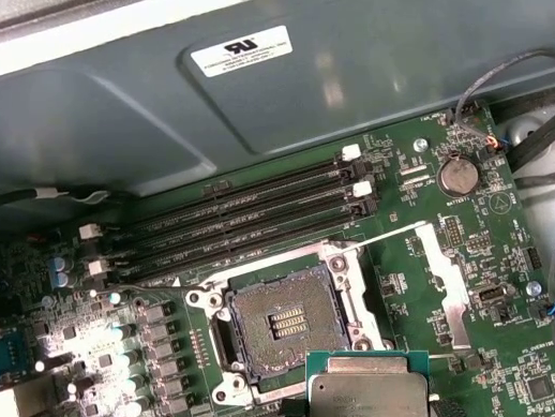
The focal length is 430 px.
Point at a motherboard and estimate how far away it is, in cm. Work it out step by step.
Position in the image: (171, 310)
Edges: (51, 415), (543, 273)
Size in pixels = √((543 − 51)² + (415 − 273)²) = 512 px
Physical size ≈ 28.5 cm
Depth = focal length × physical size ÷ size in pixels = 430 × 28.5 ÷ 512 = 23.9 cm
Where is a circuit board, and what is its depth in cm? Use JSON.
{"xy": [505, 378], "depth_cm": 22.9}
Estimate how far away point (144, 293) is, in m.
0.239
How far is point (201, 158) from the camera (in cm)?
21.4
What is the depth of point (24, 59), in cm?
9.4
